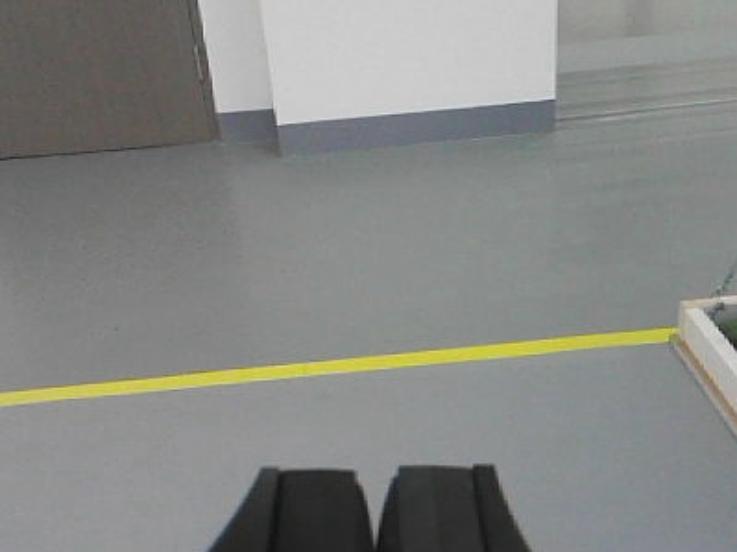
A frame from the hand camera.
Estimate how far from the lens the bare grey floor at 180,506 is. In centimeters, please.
Roughly 150.1 cm.
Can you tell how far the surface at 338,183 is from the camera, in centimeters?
Looks like 282.5 cm.
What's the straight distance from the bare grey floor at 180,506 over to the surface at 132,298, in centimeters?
Approximately 84.9 cm.
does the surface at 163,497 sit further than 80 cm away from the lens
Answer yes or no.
yes
